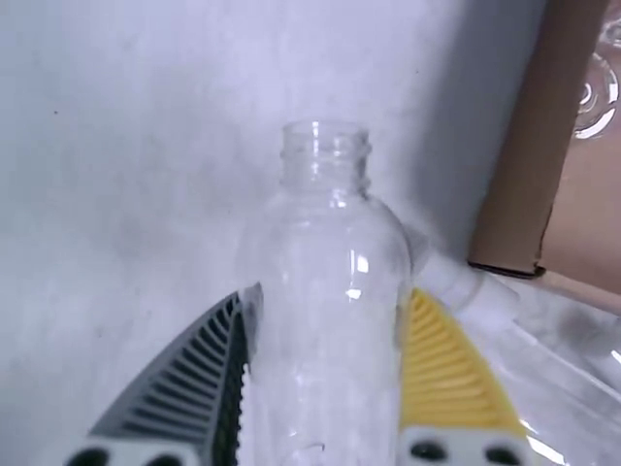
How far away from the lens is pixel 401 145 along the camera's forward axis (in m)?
0.180

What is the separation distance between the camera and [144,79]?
0.573ft

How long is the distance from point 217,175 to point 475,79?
4.45 inches

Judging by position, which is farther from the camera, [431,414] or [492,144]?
[492,144]

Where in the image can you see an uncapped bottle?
(326, 291)

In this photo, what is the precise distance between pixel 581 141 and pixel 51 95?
21.3 cm

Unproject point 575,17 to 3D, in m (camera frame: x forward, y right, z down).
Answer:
(0.158, 0.095, -0.078)

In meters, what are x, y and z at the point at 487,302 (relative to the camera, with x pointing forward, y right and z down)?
(0.182, 0.073, 0.028)

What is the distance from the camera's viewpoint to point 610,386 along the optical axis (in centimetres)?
18.4

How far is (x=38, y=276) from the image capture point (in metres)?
0.173

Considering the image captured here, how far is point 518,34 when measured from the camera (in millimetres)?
182

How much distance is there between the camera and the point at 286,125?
0.580 feet

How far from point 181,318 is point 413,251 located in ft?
0.322

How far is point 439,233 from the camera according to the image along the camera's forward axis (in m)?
0.181

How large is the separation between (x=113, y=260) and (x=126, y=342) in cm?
3.3

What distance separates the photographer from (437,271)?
0.181 meters
